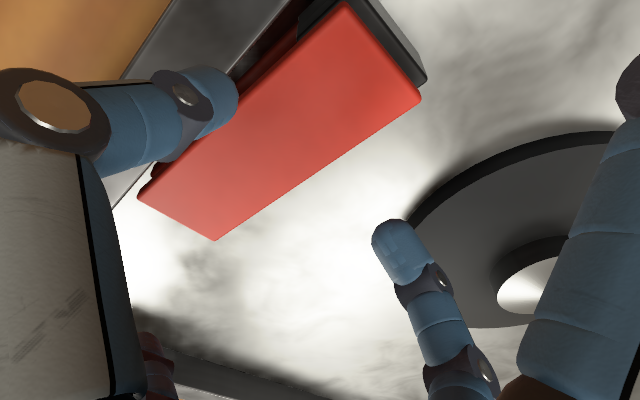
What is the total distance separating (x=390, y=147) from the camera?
21.6 cm

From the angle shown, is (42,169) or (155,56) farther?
(155,56)

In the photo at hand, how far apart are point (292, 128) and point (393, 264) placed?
0.070 meters

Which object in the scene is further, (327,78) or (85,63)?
(85,63)

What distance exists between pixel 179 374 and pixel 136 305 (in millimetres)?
91

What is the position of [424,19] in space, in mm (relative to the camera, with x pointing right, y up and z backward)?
(45, 78, -169)

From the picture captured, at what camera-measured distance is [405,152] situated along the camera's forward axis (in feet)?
0.717

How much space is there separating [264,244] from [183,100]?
18.6 cm

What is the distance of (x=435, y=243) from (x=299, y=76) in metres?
0.153

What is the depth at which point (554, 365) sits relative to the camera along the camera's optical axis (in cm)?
4.3

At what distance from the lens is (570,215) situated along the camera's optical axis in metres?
0.235

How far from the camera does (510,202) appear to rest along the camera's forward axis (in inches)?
8.96

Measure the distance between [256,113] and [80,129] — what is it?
0.334 feet

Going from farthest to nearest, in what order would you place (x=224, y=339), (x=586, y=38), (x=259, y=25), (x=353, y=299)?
1. (x=224, y=339)
2. (x=353, y=299)
3. (x=586, y=38)
4. (x=259, y=25)

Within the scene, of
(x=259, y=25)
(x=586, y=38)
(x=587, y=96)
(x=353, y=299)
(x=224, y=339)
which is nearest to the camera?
(x=259, y=25)

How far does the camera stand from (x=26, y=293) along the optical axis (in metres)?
0.045

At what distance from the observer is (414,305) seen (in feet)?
0.459

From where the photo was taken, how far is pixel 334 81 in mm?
150

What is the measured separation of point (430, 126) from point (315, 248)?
11.7 cm

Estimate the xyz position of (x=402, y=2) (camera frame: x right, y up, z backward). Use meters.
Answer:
(0.035, 0.083, -0.163)

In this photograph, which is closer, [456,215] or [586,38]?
[586,38]

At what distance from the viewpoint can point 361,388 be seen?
460mm

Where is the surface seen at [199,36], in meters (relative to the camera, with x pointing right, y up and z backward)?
(-0.043, 0.059, -0.140)
